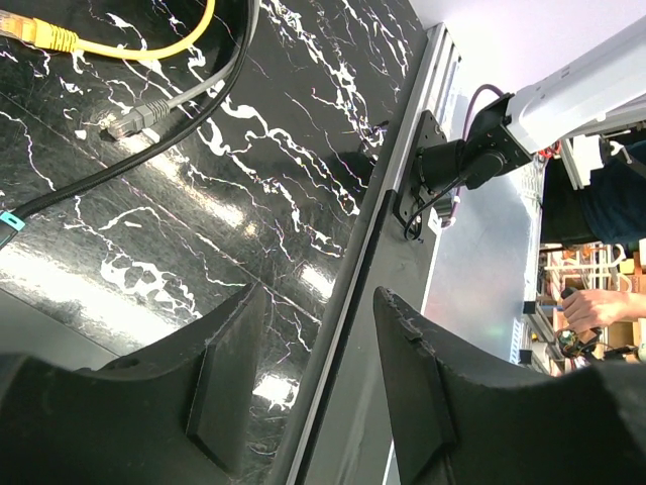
<question>Q: lateral offset of the yellow plug at 36,32 from the end effector's fingertips. [mm] Answer in a sentence.</question>
<answer>The side offset from the fingertips to the yellow plug at 36,32 works out to 170 millimetres left.</answer>
<question>Give me the depth of the yellow plug at 36,32. [mm] Answer in a sentence.</question>
<answer>The depth of the yellow plug at 36,32 is 232 millimetres.</answer>
